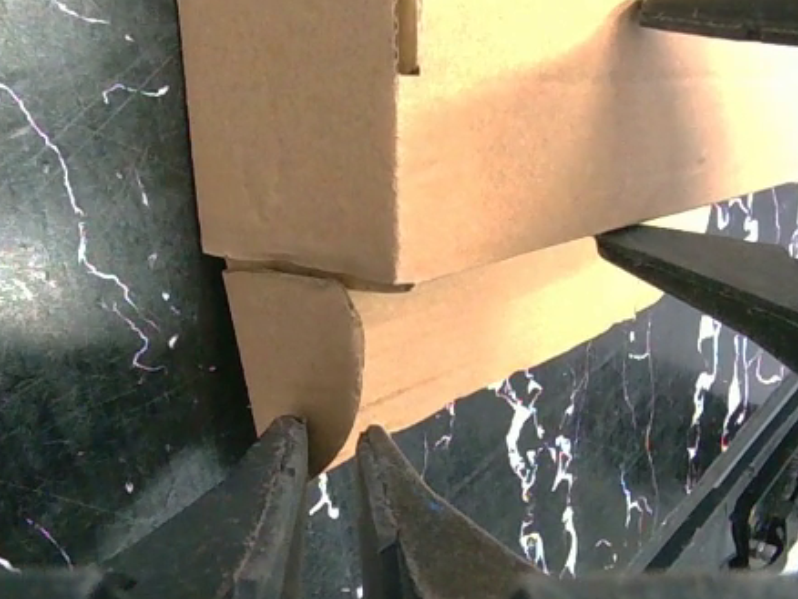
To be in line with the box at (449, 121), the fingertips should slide 2 centimeters to the right.
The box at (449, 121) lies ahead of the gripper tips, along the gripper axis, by 2 centimeters.
